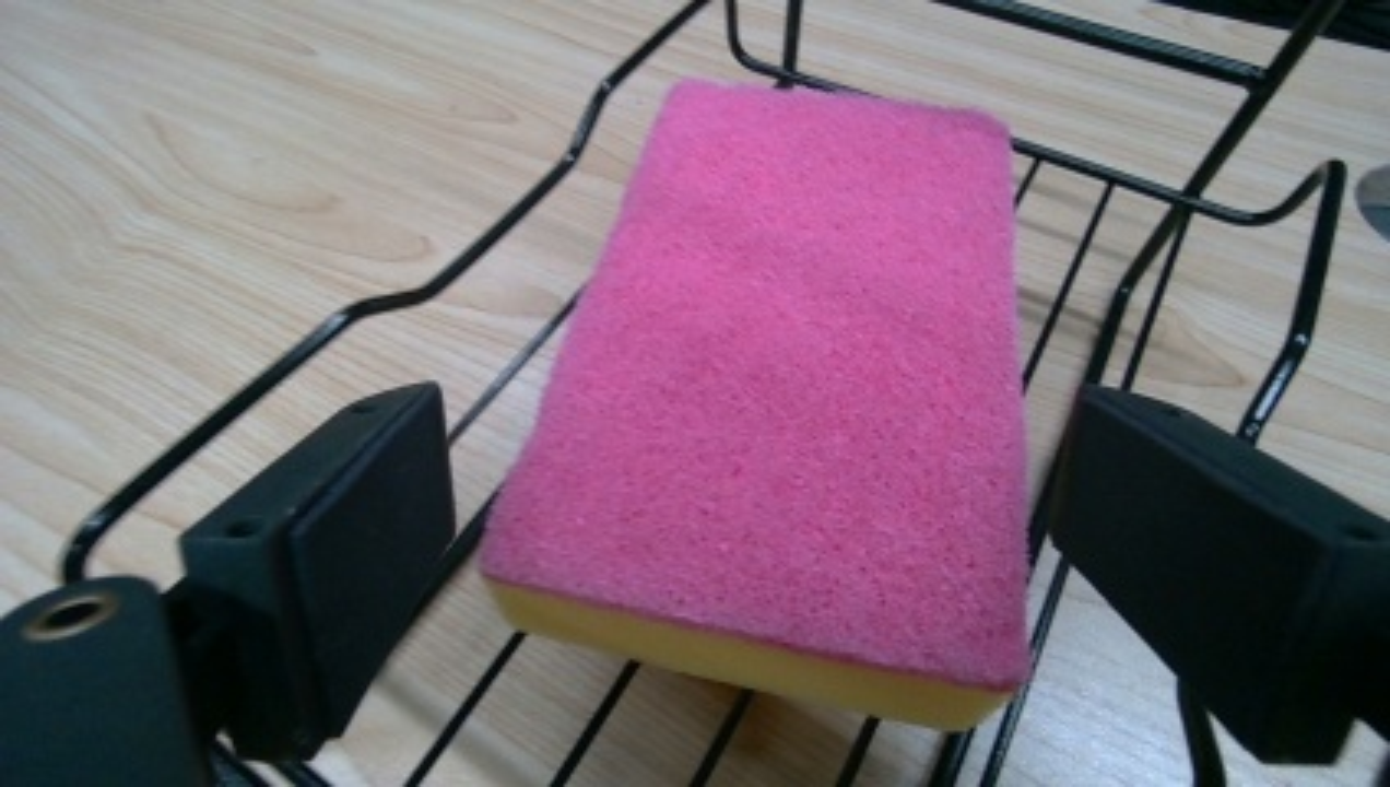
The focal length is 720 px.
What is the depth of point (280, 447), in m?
0.176
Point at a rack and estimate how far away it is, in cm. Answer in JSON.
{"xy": [1086, 280], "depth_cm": 19.7}
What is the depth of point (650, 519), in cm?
8.1
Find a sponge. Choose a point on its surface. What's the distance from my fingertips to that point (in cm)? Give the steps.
Where the fingertips would meet: at (750, 434), depth: about 11.2 cm
Sponge: at (755, 526), depth: about 8.0 cm
Ahead = object depth - fingertip depth = 8.0 - 11.2 = -3.2 cm
Right of the fingertips: about -0.2 cm
Down from the fingertips: about 0.8 cm
Total distance = sqrt(ahead^2 + right^2 + down^2) = sqrt((-3.2)^2 + (-0.2)^2 + 0.8^2) = 3.3 cm
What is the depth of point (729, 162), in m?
0.128
